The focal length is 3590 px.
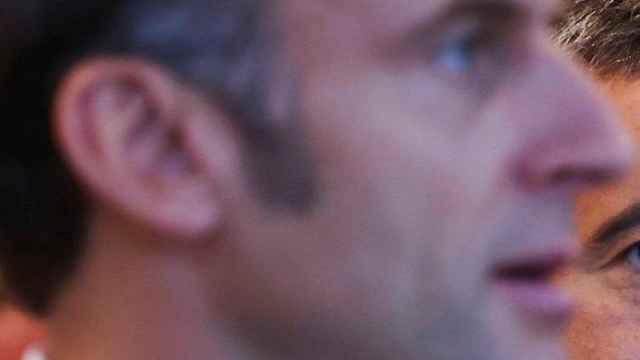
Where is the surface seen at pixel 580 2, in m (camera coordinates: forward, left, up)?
(2.70, -0.20, 0.13)

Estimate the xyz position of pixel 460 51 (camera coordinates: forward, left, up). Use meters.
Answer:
(1.72, -0.07, 0.06)

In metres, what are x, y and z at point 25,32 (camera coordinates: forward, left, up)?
(1.69, 0.14, 0.07)

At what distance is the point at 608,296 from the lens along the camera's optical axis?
251cm

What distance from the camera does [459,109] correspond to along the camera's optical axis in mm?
1695

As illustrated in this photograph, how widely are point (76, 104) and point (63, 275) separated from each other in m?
0.14

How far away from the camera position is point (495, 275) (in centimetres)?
172

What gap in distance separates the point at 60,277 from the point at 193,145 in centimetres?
15

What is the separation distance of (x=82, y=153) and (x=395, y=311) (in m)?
0.17

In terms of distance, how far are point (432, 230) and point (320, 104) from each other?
79 millimetres

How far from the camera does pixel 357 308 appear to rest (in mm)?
1684

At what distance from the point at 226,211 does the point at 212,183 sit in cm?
2

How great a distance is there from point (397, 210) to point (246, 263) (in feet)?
0.25

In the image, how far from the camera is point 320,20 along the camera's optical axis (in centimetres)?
169

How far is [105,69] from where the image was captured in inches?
66.0

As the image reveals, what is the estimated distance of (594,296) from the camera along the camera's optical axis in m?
2.52

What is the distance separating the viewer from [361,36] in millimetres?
1683

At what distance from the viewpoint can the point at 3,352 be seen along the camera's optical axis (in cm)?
439
